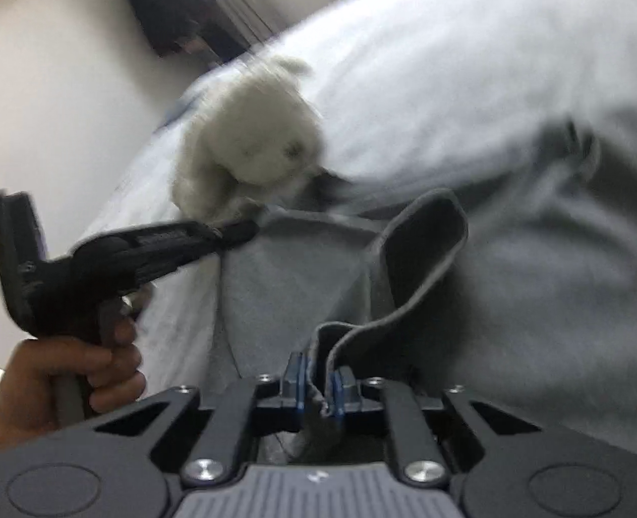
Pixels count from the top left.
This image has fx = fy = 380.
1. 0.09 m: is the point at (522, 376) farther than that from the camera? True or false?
True.
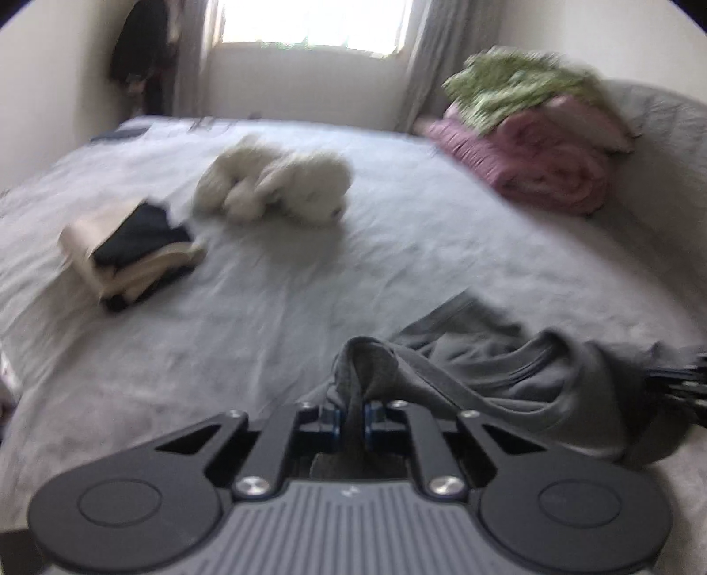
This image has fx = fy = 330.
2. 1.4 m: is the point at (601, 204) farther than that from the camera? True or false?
False.
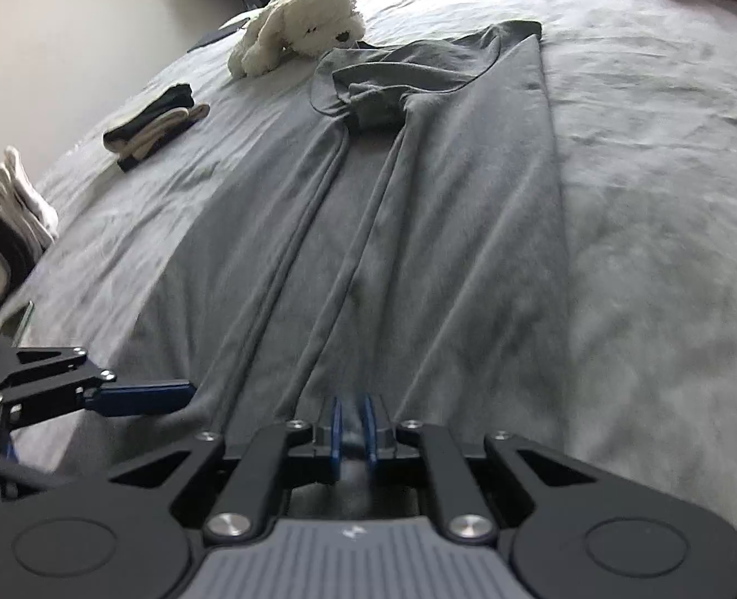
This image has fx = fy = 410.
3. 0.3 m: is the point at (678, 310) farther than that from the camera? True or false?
False.
